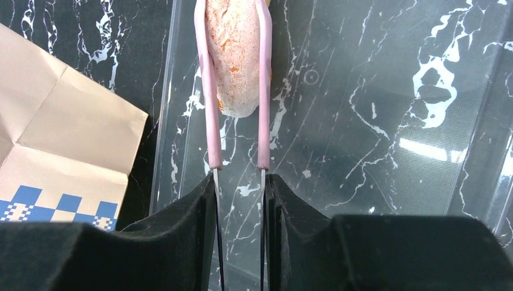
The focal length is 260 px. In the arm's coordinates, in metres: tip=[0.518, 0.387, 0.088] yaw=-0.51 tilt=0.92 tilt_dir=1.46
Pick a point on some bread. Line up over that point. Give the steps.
Bread: pixel (230, 14)
Where the gripper would land: (281, 165)
Gap right in the picture ≈ -0.002 m
Gap up in the picture ≈ 0.088 m
Picture right, in the arm's axes = (cos(yaw), sin(yaw)) = (cos(-0.51), sin(-0.51)) = (0.873, -0.488)
Picture up, in the arm's axes = (-sin(yaw), cos(yaw)) = (0.488, 0.873)
Move = gap right × picture right + gap up × picture up = -0.002 × (0.873, -0.488) + 0.088 × (0.488, 0.873) = (0.041, 0.078) m
Target = tip + move = (0.518, 0.387) + (0.041, 0.078) = (0.559, 0.465) m
Distance to move = √(0.041² + 0.078²) = 0.088 m
Lined up before moving (within 0.02 m)? 0.088 ≥ 0.02, so no
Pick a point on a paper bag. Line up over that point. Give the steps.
Paper bag: pixel (72, 127)
Where the gripper would land: (281, 165)
Gap right in the picture ≈ -0.138 m
Gap up in the picture ≈ 0.031 m
Picture right, in the arm's axes = (cos(yaw), sin(yaw)) = (cos(-0.51), sin(-0.51)) = (0.873, -0.488)
Picture up, in the arm's axes = (-sin(yaw), cos(yaw)) = (0.488, 0.873)
Move = gap right × picture right + gap up × picture up = -0.138 × (0.873, -0.488) + 0.031 × (0.488, 0.873) = (-0.105, 0.094) m
Target = tip + move = (0.518, 0.387) + (-0.105, 0.094) = (0.413, 0.481) m
Distance to move = √((-0.105)² + 0.094²) = 0.141 m
Lined up before moving (within 0.02 m)? 0.141 ≥ 0.02, so no
